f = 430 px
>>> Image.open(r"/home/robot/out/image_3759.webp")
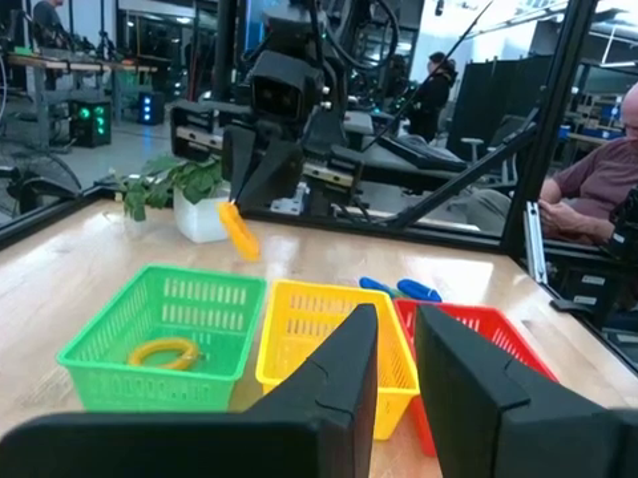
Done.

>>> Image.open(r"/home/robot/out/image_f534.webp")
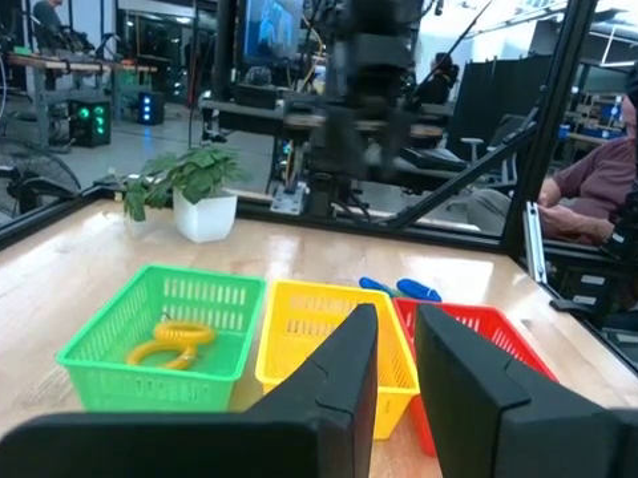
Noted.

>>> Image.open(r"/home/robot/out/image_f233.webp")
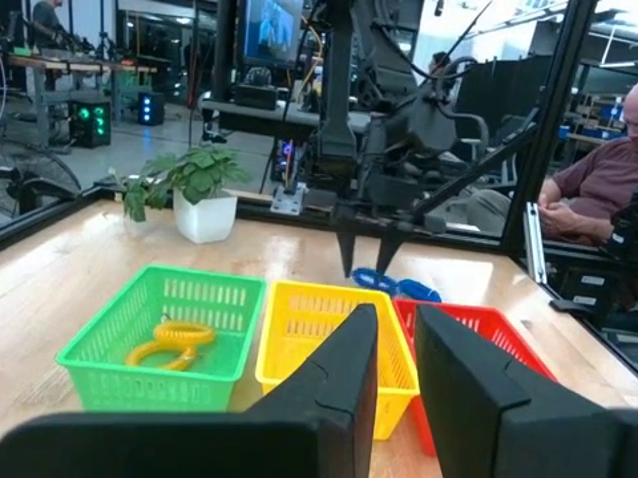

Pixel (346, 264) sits 55 cm from the camera.
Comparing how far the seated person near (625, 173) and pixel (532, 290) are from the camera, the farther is the seated person near (625, 173).
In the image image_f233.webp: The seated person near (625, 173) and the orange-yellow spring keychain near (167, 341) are 134 cm apart.
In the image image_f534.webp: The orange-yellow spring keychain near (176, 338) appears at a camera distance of 37 cm.
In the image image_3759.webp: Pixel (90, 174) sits 297 cm from the camera.
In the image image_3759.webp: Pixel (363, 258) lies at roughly 66 cm from the camera.
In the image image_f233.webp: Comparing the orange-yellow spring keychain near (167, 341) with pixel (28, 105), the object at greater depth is pixel (28, 105).
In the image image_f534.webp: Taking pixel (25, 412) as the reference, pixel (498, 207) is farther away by 105 cm.
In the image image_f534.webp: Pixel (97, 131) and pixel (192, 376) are 387 cm apart.
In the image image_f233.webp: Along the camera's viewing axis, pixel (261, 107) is 116 cm out.
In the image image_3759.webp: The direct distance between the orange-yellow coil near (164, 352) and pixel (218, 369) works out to 5 cm.
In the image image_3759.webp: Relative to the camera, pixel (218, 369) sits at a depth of 37 cm.
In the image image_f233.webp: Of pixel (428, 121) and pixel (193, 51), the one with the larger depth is pixel (193, 51).
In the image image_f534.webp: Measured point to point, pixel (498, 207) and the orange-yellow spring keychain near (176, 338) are 122 cm apart.
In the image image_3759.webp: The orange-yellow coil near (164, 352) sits 37 cm from the camera.
